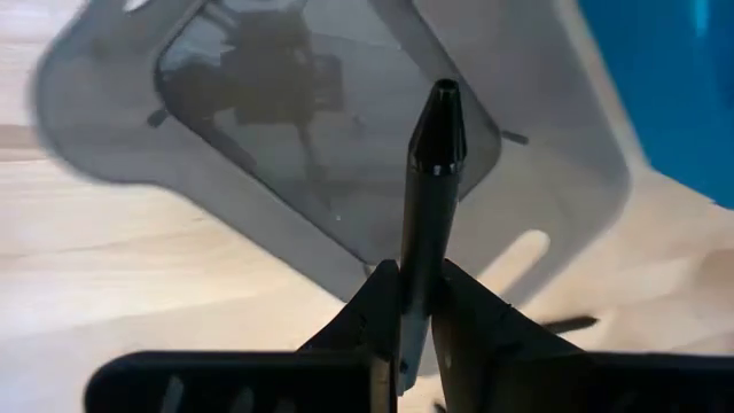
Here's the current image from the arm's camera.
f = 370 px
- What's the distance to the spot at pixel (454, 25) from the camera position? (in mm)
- ~194 millimeters
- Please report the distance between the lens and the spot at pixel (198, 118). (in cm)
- ~17.4 centimeters
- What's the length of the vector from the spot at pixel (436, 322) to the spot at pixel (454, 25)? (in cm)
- ~16.7 centimeters
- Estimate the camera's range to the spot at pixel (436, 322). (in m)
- ~0.085 meters
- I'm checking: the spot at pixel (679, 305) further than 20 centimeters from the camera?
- Yes
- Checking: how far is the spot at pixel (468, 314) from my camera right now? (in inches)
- ~2.7 inches
